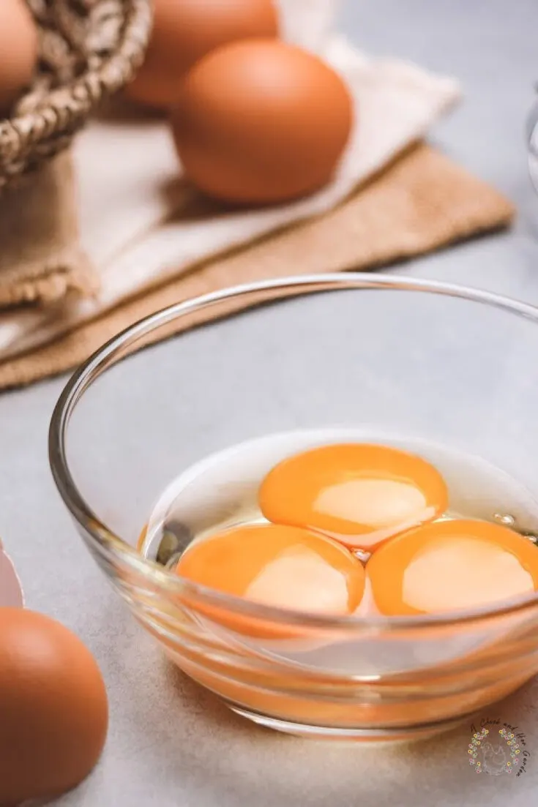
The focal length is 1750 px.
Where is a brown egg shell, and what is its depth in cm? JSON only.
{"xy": [262, 123], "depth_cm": 50.4}
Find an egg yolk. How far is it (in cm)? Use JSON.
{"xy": [278, 568], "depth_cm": 34.9}
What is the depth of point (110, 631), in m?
0.37
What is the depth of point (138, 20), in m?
0.50
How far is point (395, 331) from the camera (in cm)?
43.7
